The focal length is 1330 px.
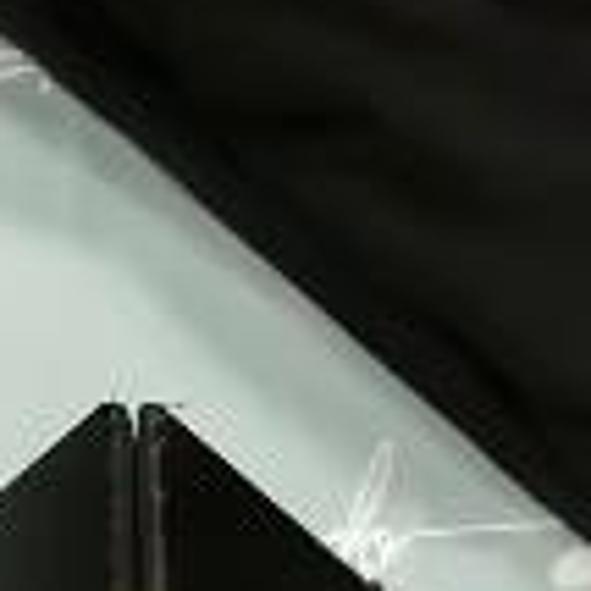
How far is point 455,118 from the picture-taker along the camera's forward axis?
1.194ft

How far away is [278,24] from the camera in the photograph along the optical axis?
32.9 centimetres

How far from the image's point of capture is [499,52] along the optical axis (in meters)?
0.37

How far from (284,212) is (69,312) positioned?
0.07 metres

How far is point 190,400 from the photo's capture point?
33.3cm

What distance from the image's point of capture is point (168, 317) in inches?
12.90

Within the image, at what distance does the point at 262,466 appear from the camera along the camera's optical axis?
0.35 m

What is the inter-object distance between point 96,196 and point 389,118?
0.08m

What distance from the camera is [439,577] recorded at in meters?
0.39

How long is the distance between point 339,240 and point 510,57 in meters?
0.07

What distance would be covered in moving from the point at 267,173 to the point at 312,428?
0.07m

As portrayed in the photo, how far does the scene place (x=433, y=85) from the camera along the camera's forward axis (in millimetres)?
360

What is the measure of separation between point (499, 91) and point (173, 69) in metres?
0.10

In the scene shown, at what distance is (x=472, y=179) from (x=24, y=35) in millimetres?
133

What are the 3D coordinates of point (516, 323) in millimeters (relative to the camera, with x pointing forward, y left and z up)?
(380, -61, -8)

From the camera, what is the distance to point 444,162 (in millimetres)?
362

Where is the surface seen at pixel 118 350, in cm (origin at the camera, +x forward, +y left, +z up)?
(32.0, 4.3, -1.3)

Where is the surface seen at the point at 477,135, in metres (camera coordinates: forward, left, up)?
(0.368, -0.049, 0.044)
